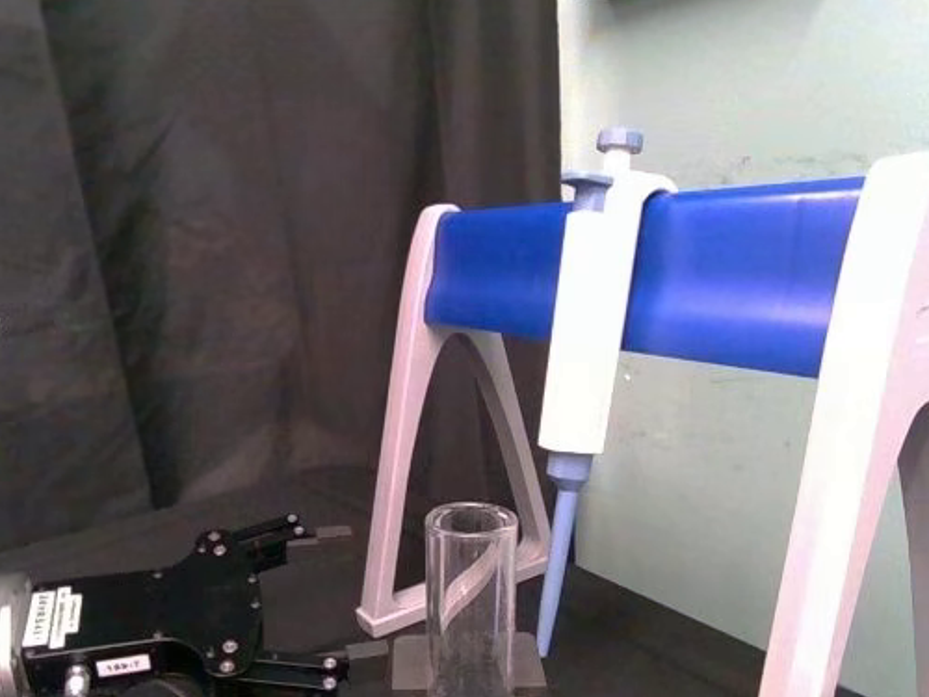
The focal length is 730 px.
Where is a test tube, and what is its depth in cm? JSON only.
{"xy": [471, 560], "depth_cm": 13.4}
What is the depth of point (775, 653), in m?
0.256
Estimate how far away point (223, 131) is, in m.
0.706
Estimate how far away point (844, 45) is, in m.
0.579
